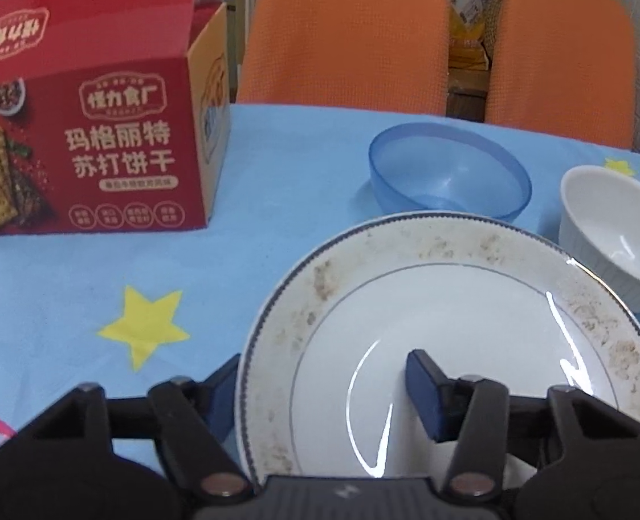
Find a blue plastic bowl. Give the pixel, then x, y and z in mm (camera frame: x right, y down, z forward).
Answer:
[451,178], at (89, -56, 278)

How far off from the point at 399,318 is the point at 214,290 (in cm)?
9.7

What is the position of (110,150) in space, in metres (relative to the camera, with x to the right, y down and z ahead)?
(-0.110, -0.056, 0.198)

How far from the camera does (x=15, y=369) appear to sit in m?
0.169

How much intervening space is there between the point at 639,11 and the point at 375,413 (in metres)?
1.228

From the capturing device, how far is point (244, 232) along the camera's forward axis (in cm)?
24.4

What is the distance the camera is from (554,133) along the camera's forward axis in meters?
0.741

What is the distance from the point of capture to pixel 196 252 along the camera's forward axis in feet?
0.759

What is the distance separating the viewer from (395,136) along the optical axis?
0.257m

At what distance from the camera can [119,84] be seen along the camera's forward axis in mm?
173

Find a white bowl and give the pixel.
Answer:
(630, 236)

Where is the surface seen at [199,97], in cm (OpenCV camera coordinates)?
(-6.3, -8.2, 20.0)

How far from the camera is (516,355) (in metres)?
0.163

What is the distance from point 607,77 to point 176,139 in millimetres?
879

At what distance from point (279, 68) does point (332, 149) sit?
472mm

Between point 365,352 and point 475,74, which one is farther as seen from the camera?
point 475,74

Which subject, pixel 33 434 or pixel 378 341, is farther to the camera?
pixel 378 341

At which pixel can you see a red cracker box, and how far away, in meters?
(57,134), 0.186 meters

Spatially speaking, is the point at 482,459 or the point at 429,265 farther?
the point at 429,265

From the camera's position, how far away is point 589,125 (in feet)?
2.380
